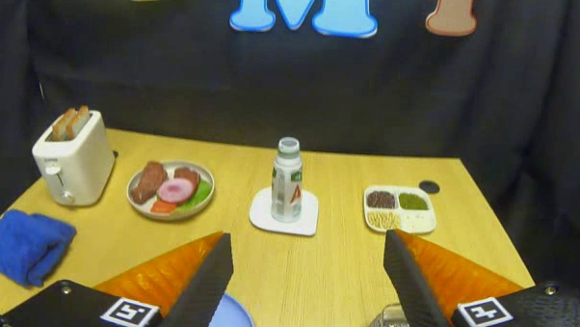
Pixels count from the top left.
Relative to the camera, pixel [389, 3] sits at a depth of 60cm.
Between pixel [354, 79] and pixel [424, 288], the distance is 72cm.
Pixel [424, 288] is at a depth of 9cm.
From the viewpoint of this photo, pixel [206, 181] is 76cm away.
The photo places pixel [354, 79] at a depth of 74cm.
